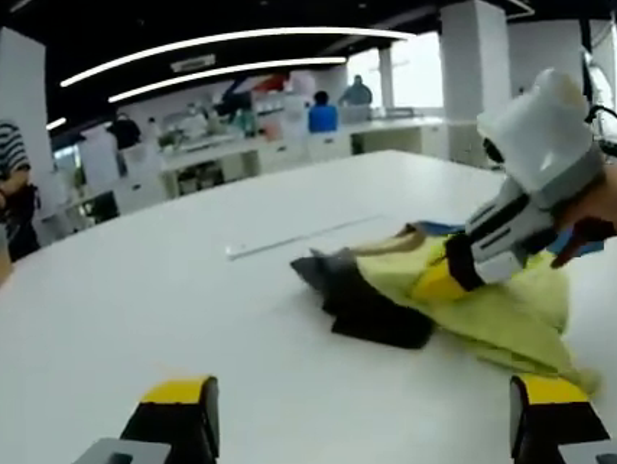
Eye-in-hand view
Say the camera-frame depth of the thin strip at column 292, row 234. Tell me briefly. 528 millimeters or so.
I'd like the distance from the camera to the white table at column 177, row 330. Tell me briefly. Estimated at 322 millimeters.
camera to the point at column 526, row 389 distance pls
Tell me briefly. That's 76 millimeters.
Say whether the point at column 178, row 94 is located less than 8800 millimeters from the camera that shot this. yes
